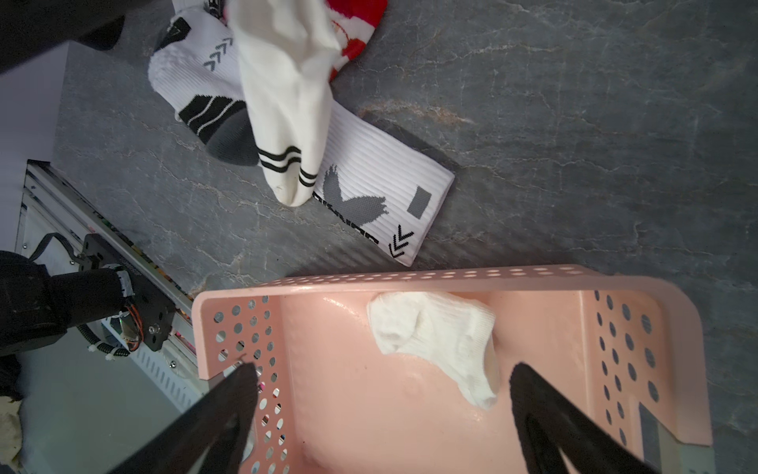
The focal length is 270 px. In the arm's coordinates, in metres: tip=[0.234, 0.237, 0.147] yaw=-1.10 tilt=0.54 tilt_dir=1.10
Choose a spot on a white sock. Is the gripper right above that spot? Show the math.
White sock: pixel (435, 326)
Spot straight below the gripper: (430, 300)
Gap right in the image ≈ 0.003 m
Gap up in the image ≈ -0.020 m
Image right, in the arm's axes = (cos(yaw), sin(yaw)) = (cos(-1.10), sin(-1.10)) = (0.454, -0.891)
Image up, in the arm's axes = (-sin(yaw), cos(yaw)) = (0.891, 0.454)
Move = gap right × image right + gap up × image up = 0.003 × (0.454, -0.891) + (-0.020) × (0.891, 0.454) = (-0.016, -0.012) m
New position = tip + move = (0.234, 0.237) + (-0.016, -0.012) = (0.218, 0.225) m
Length of the move = √((-0.016)² + (-0.012)²) = 0.02000 m
Lined up (within 0.02 m)? 0.02000 ≥ 0.02, so no
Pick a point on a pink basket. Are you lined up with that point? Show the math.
Pink basket: pixel (356, 410)
Spot straight below the gripper: (430, 300)
Gap right in the image ≈ -0.074 m
Gap up in the image ≈ -0.116 m
Image right, in the arm's axes = (cos(yaw), sin(yaw)) = (cos(-1.10), sin(-1.10)) = (0.454, -0.891)
Image up, in the arm's axes = (-sin(yaw), cos(yaw)) = (0.891, 0.454)
Move = gap right × image right + gap up × image up = -0.074 × (0.454, -0.891) + (-0.116) × (0.891, 0.454) = (-0.137, 0.013) m
New position = tip + move = (0.234, 0.237) + (-0.137, 0.013) = (0.097, 0.250) m
Length of the move = √((-0.137)² + 0.013²) = 0.138 m
Lined up (within 0.02 m)? 0.138 ≥ 0.02, so no
